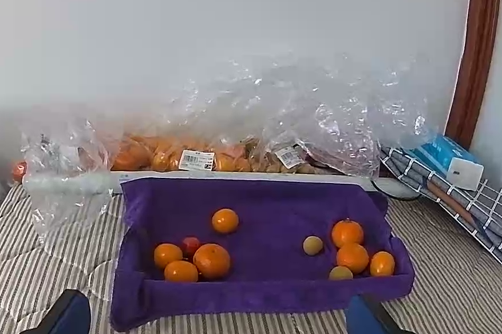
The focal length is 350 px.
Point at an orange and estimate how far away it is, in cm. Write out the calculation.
Pixel: (213, 261)
Endpoints: (193, 261), (230, 261)
Size in pixels = 230 - 193 = 37 px
Actual size ≈ 4.1 cm
Depth = focal length * actual size / size in pixels = 350 * 4.1 / 37 = 38.8 cm
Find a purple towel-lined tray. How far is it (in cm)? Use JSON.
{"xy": [283, 285], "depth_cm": 34.9}
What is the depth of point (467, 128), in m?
0.697
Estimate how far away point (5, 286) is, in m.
0.358
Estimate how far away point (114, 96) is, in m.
0.607
